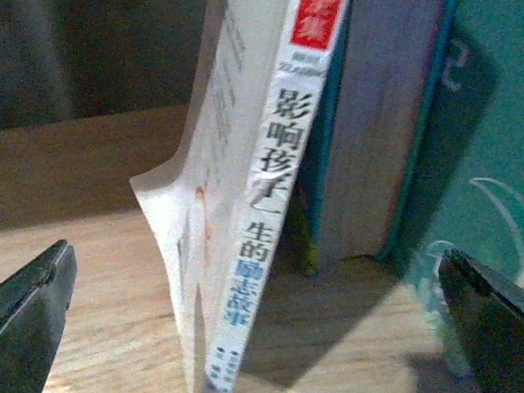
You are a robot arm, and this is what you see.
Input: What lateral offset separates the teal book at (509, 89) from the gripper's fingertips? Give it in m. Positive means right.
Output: 0.078
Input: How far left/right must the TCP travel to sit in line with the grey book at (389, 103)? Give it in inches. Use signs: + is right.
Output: 2.2
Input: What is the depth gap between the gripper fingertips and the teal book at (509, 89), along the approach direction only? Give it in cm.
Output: 5.0
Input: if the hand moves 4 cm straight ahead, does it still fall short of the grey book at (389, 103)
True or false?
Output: True
